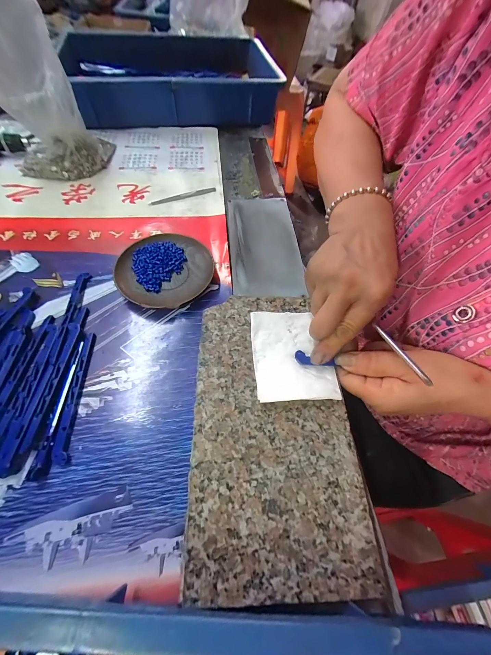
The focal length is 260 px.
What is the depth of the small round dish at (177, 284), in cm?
31.4
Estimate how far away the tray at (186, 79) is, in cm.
55.7
